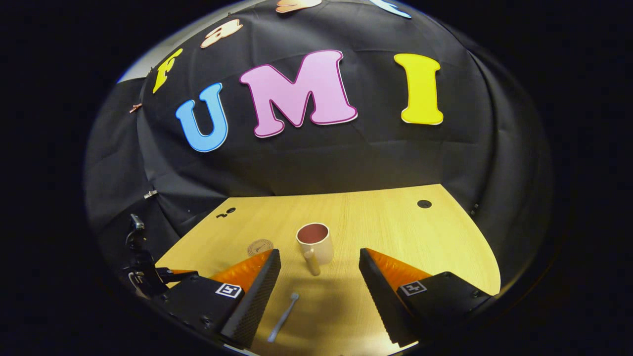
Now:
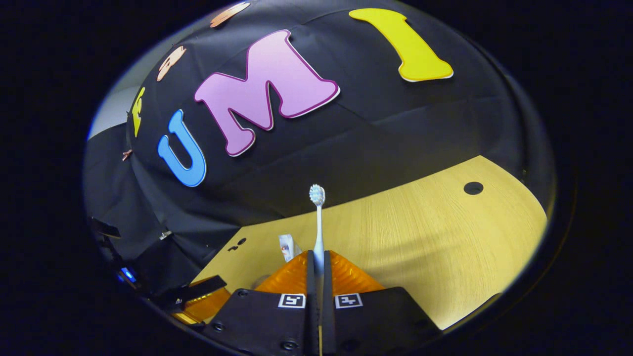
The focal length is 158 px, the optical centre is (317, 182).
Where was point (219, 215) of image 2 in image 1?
[211, 183]
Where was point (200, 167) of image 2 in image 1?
[219, 137]
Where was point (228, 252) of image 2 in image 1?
[217, 218]
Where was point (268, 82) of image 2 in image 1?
[310, 92]
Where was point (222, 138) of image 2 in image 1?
[254, 120]
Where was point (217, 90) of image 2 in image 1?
[265, 81]
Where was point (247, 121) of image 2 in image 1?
[282, 115]
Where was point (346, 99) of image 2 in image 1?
[358, 122]
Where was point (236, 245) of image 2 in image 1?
[225, 213]
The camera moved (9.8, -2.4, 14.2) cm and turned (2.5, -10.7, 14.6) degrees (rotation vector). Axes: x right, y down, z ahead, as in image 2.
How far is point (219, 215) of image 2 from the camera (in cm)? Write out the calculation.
Match in image 1: (211, 183)
Lens distortion: too large to triangulate
Depth ≈ 65.7 cm
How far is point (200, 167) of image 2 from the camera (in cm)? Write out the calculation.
Match in image 1: (219, 137)
Lens distortion: too large to triangulate
Depth ≈ 46.2 cm
